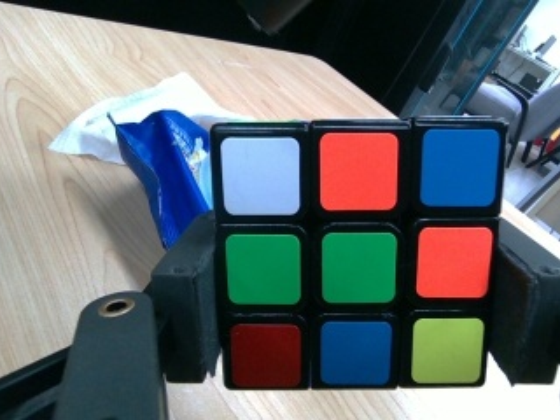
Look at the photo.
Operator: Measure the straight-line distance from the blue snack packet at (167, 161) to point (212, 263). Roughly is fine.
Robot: ~14 cm
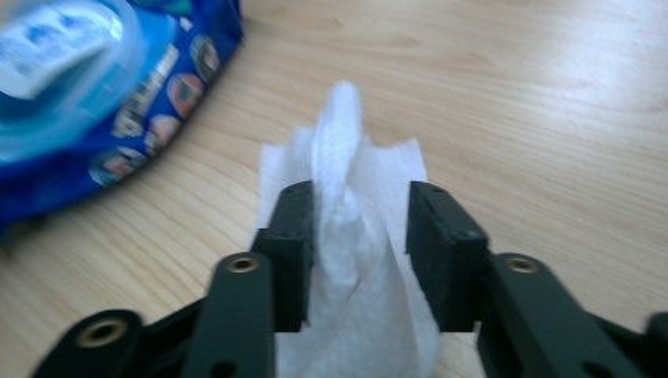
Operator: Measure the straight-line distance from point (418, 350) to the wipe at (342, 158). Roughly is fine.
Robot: ~6 cm
